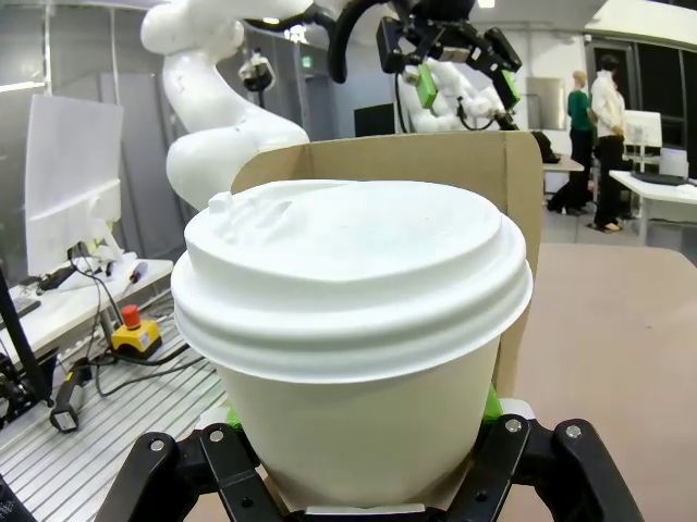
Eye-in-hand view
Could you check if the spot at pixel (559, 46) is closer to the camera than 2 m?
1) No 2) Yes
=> 1) No
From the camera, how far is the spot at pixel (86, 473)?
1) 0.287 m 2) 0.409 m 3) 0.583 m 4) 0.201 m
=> 2) 0.409 m
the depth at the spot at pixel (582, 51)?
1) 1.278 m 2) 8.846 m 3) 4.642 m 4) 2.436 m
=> 3) 4.642 m
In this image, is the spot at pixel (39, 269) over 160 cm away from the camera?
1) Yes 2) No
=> 2) No
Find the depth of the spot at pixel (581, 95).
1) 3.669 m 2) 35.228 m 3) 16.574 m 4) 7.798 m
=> 1) 3.669 m
